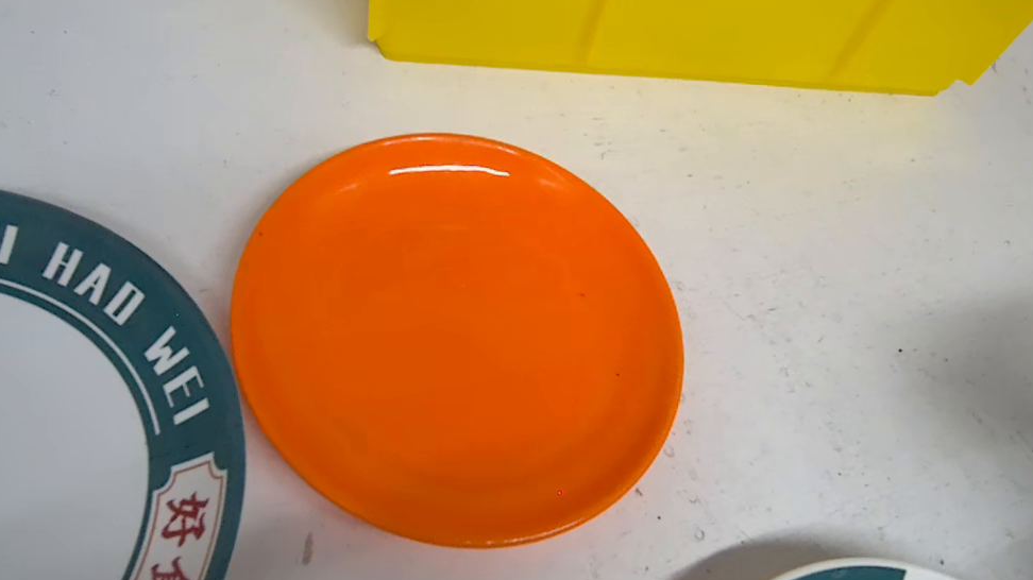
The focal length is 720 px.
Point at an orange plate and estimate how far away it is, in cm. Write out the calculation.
Pixel: (455, 316)
Edges: (254, 234), (660, 447)
Size in the image = √((660 − 254)² + (447 − 234)²) = 458 px
Physical size ≈ 14.9 cm
Depth = focal length × physical size ÷ size in the image = 720 × 14.9 ÷ 458 = 23.4 cm
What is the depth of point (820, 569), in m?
0.23
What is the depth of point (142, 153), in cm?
25.7
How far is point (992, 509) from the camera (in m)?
0.29
